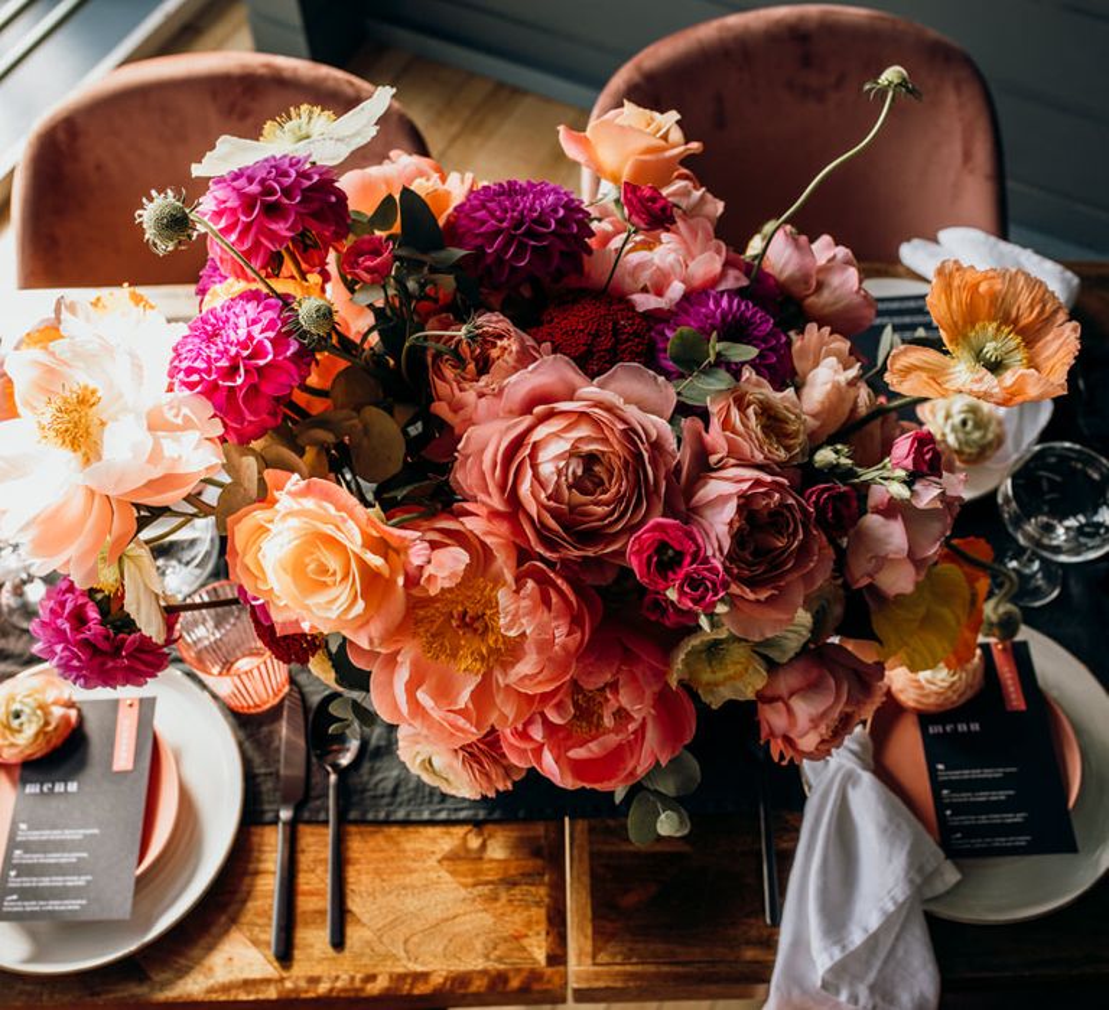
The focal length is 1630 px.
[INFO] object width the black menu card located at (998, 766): 0.10 m
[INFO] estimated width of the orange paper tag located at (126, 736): 0.02 m
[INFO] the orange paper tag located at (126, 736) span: 0.06 m
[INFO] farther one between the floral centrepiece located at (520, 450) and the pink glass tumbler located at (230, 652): the pink glass tumbler
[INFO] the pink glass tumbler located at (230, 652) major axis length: 0.11 m
